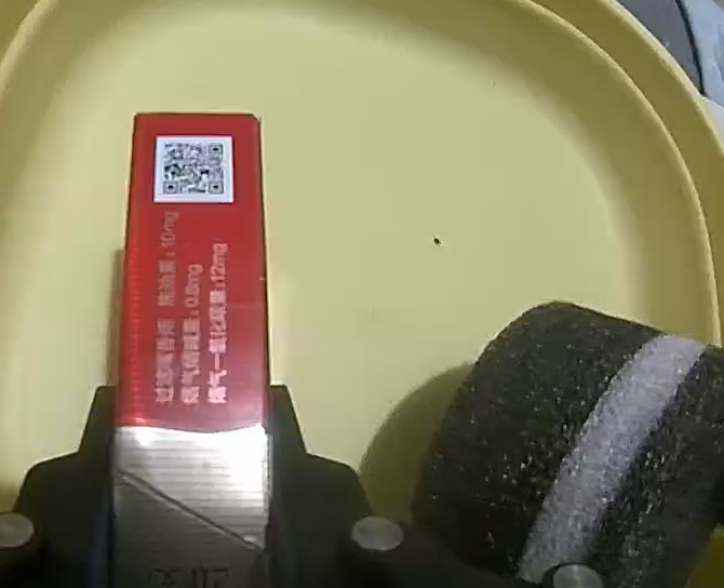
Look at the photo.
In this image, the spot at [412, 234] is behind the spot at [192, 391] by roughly 8.5 cm.
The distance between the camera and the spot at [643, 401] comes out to 11.5 cm.
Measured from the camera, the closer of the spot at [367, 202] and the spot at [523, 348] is the spot at [523, 348].
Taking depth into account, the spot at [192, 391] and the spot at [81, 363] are 5.4 cm apart.
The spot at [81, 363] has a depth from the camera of 13.9 cm.
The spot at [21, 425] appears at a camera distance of 12.8 cm.
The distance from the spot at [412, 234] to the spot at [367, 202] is 1.5 cm.
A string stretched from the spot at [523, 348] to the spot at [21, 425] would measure 10.8 cm.
